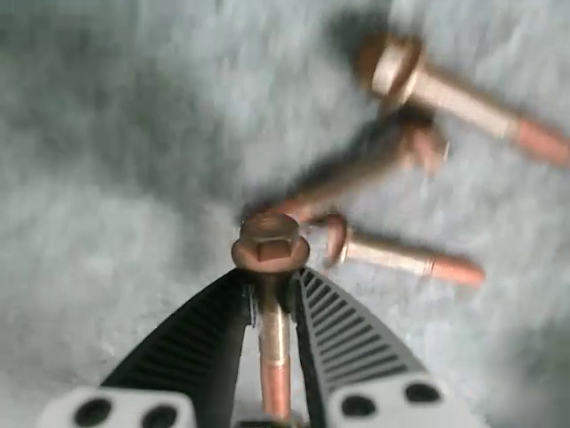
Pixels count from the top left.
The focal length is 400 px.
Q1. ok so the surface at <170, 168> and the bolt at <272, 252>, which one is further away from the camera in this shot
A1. The surface at <170, 168>.

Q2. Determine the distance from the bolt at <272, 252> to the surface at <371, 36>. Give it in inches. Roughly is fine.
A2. 2 inches.

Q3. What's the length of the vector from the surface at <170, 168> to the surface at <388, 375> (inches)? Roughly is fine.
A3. 3 inches.

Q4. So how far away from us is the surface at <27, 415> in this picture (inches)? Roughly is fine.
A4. 10 inches.

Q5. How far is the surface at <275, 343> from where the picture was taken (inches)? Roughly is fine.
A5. 5 inches.

